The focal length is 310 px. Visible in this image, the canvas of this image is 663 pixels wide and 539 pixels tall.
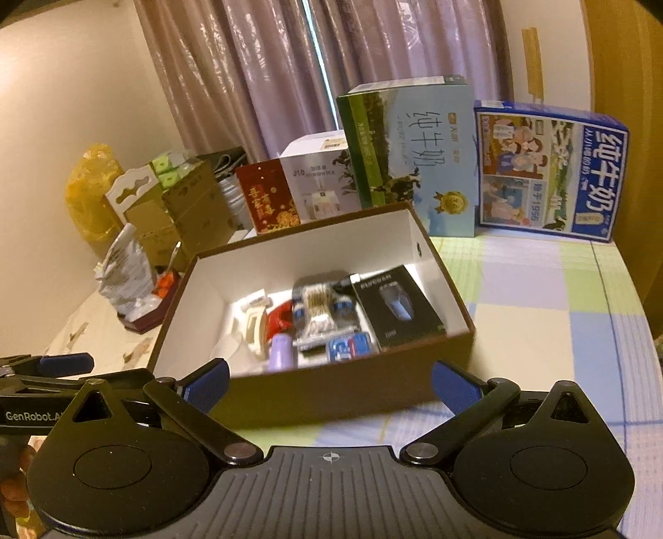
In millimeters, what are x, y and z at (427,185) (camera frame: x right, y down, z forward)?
(159, -165, 471)

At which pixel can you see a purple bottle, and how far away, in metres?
(282,353), 0.394 metres

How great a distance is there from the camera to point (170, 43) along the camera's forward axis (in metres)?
1.189

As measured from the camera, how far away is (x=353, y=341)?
1.231 feet

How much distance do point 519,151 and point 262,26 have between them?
1325mm

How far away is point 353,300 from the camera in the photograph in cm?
43.6

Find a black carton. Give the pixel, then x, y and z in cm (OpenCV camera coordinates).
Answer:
(400, 307), at (8.7, 2.5, 37.8)

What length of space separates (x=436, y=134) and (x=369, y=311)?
28.0 cm

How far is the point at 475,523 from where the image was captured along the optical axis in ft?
0.116

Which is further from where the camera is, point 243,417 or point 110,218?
point 110,218

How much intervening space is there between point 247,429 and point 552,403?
0.351 meters

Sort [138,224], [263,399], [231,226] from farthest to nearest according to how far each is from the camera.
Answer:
[231,226]
[138,224]
[263,399]

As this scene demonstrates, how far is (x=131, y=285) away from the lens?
40.57 inches

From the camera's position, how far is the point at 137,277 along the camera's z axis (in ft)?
3.425

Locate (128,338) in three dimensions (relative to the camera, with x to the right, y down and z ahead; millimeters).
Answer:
(-763, 193, 984)

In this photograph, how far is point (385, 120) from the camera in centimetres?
41.4

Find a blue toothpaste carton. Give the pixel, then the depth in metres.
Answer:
(350,346), 0.370 metres

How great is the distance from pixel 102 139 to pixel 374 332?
1750 millimetres

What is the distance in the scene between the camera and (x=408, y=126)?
40.9 cm

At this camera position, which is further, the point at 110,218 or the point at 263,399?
the point at 110,218
